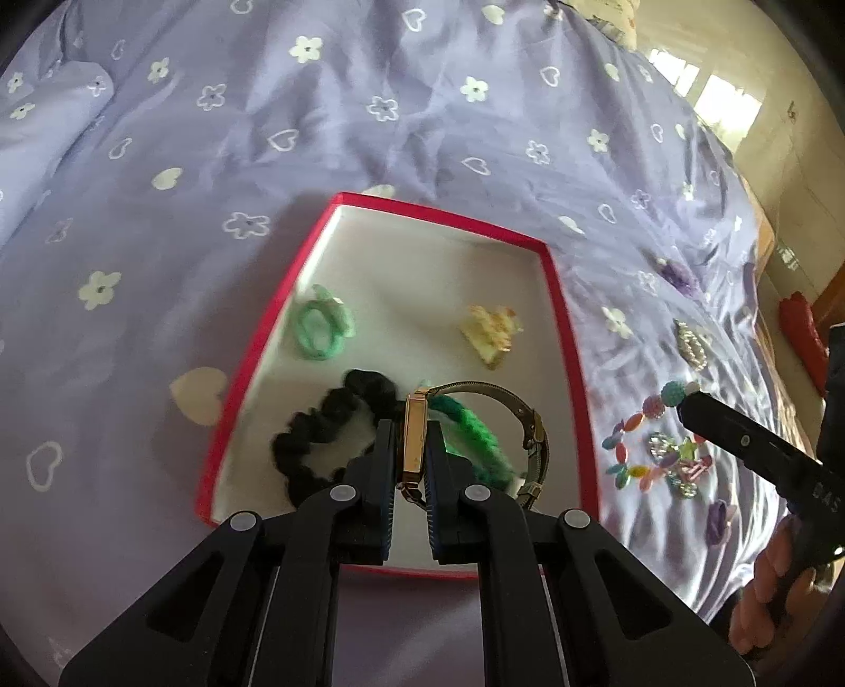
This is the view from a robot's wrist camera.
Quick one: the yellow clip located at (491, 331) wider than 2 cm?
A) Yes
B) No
A
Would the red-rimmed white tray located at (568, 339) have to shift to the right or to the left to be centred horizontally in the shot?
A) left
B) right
A
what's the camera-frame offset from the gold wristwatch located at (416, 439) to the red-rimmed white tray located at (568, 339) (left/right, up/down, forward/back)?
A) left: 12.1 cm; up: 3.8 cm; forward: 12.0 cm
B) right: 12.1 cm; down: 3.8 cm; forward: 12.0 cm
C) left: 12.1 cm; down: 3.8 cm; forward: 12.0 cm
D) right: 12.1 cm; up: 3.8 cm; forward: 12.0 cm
D
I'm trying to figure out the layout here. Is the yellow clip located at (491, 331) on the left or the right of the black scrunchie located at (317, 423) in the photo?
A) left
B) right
B
